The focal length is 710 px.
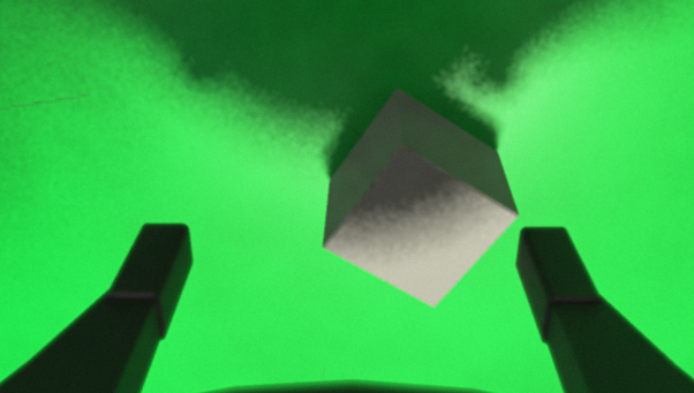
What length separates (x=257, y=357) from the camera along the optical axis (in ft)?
0.683

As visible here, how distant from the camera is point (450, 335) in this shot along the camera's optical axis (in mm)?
202

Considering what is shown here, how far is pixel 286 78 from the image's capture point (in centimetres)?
16.3

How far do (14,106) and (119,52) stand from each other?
0.100ft

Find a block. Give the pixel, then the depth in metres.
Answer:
(417, 201), 0.144 metres

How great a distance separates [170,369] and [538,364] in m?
0.109

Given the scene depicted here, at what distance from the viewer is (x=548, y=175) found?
0.174 metres

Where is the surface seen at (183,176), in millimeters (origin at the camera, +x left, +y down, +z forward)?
(41, -5, 178)

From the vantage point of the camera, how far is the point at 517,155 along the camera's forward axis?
0.172 m

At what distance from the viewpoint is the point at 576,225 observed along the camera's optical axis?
7.14 inches

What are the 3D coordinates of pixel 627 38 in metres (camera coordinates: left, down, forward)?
(-0.062, -0.035, 0.156)

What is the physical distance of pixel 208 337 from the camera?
20.5 cm

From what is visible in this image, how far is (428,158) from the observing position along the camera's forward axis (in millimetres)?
141
